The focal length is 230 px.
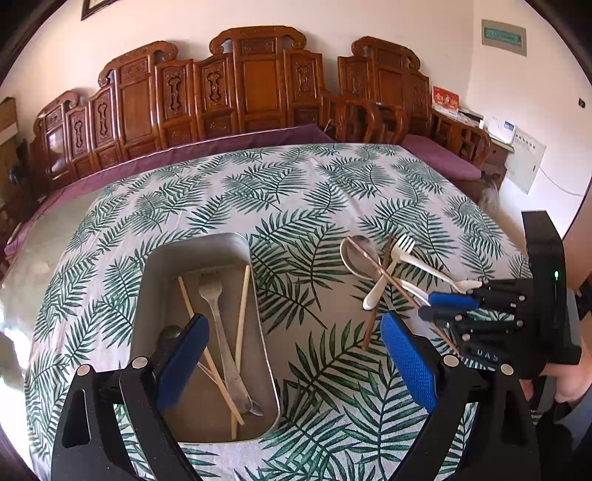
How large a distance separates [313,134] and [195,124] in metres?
0.623

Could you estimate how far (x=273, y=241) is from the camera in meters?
0.316

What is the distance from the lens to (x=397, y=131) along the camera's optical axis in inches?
28.05

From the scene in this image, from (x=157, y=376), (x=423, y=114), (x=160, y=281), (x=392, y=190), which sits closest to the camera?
(x=157, y=376)

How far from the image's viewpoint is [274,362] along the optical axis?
0.200 metres

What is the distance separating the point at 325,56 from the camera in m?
0.940

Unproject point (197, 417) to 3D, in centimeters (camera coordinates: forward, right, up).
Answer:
(15.3, -9.0, -15.1)

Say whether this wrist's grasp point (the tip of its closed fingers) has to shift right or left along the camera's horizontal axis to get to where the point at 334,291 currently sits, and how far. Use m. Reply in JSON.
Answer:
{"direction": "right", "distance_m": 0.046}

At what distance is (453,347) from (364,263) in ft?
0.503

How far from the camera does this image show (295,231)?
33.4 cm

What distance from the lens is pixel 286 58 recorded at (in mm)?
890

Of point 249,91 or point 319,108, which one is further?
point 319,108

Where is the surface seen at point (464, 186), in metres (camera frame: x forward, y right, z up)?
(0.887, 0.860, 0.331)

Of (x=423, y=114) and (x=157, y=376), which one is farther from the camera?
(x=423, y=114)

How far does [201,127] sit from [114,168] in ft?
1.772

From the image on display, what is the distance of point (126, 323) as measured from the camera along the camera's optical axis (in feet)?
0.700

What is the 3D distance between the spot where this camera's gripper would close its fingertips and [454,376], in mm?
93

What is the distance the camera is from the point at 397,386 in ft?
0.581

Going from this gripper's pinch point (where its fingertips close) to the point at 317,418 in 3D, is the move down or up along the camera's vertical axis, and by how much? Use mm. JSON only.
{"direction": "down", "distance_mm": 112}

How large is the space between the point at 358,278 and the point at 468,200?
1.370ft

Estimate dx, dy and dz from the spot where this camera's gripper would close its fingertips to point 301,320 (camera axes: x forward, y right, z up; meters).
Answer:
(0.102, 0.007, -0.038)

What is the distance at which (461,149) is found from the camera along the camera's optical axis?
101.6cm

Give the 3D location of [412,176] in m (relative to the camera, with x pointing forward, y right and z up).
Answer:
(0.496, 0.294, 0.190)

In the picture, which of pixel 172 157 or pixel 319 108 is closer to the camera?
pixel 172 157

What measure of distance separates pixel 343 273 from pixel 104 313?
0.327 metres

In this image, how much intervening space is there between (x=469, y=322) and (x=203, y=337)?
0.203 metres

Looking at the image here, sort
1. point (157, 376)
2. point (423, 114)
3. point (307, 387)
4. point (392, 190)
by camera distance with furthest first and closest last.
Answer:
point (423, 114)
point (392, 190)
point (307, 387)
point (157, 376)
